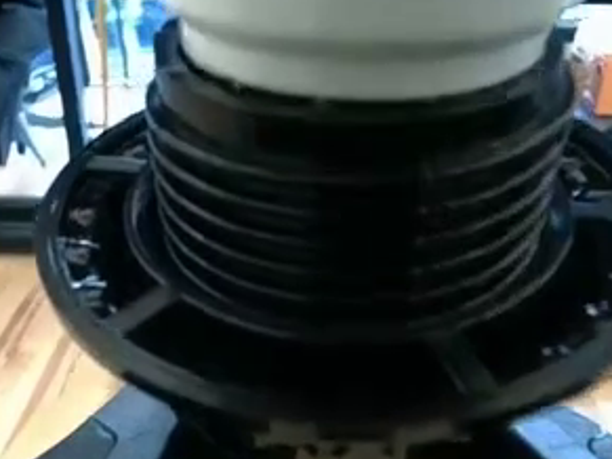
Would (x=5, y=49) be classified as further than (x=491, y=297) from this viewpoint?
Yes

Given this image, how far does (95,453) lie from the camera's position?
0.065 meters

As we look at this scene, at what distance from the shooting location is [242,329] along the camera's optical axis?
6.4cm

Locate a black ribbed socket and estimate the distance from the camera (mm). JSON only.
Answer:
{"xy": [354, 207], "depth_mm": 59}

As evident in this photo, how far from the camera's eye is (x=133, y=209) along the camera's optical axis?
0.074 meters

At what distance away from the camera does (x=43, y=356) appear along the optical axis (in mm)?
449

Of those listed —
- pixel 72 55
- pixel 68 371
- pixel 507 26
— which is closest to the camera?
pixel 507 26

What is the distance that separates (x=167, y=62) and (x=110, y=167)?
2.0cm

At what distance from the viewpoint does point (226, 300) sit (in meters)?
0.066

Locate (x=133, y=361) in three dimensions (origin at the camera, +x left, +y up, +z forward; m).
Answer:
(0.016, -0.012, 0.060)

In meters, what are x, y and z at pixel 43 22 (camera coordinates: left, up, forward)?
(0.878, 0.690, 2.212)

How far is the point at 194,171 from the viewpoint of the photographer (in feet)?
0.203

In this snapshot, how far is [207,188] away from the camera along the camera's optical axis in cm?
6.2

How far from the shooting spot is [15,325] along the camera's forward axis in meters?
0.479

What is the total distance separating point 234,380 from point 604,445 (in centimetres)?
3.9

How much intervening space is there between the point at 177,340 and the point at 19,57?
2.388 meters
